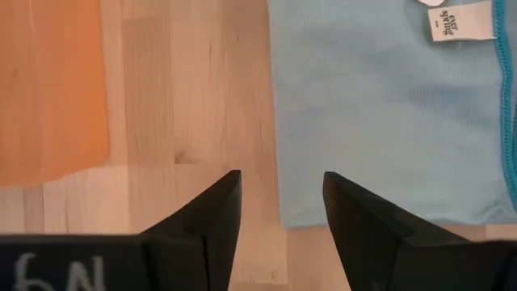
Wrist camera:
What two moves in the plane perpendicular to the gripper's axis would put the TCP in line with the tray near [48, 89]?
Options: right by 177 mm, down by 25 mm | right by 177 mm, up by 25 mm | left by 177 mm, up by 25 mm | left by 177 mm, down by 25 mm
left by 177 mm, up by 25 mm
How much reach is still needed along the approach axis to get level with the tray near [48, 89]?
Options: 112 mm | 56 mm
112 mm
